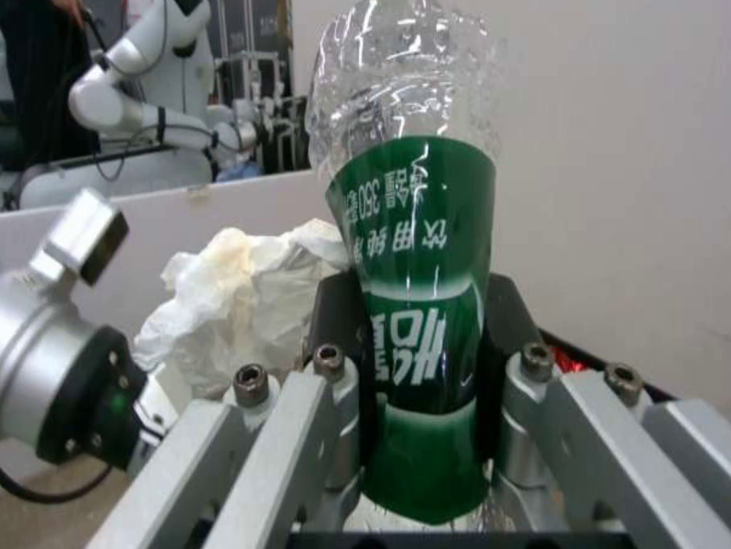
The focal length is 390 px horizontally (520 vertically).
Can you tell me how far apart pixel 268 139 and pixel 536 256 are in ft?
3.06

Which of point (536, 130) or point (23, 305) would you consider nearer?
point (23, 305)

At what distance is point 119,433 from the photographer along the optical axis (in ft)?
0.78

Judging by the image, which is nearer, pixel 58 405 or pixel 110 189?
pixel 58 405

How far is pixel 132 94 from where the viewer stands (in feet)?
3.36

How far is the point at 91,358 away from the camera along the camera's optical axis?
0.24 meters

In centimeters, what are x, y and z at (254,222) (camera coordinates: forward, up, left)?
(96.9, 9.6, 27.1)

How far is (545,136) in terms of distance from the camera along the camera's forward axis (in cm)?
107.3

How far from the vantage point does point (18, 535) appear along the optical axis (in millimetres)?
724

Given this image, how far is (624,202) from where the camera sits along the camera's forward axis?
936mm

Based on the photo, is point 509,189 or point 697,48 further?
point 509,189

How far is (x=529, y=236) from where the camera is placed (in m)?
1.17

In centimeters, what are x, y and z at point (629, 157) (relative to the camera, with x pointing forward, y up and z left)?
(91.1, 20.9, -63.1)

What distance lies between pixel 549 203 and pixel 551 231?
6.1 cm

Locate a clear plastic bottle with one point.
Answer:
[419,300]

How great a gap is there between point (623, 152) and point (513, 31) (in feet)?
1.31

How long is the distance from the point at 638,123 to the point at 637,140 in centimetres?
2.7

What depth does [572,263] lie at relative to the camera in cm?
107.2
